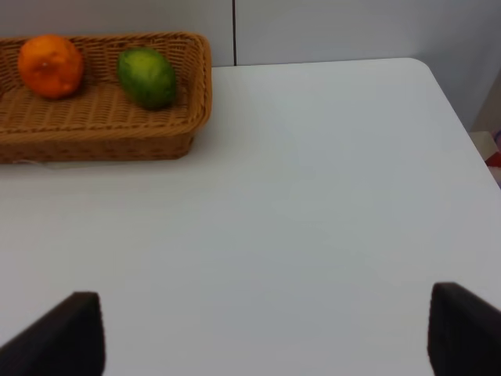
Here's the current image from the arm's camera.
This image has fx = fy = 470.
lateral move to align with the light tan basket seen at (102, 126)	15.1 centimeters to the left
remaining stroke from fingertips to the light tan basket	36.9 centimeters
